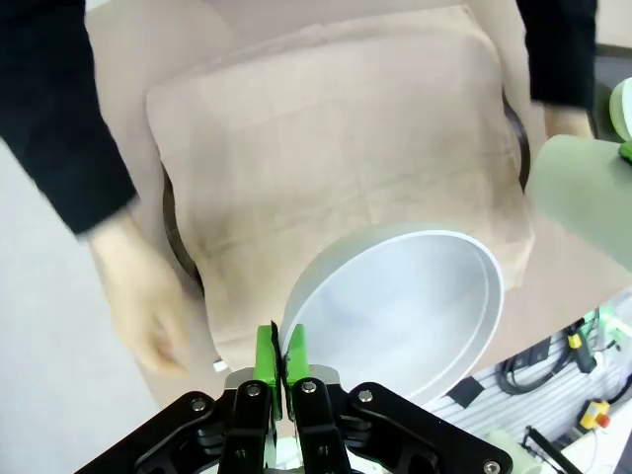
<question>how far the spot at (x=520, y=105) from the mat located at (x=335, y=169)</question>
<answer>Around 0.274 meters.</answer>
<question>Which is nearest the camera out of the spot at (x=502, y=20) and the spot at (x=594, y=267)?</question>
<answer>The spot at (x=502, y=20).</answer>
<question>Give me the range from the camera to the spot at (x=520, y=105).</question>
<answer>Around 0.393 meters.</answer>
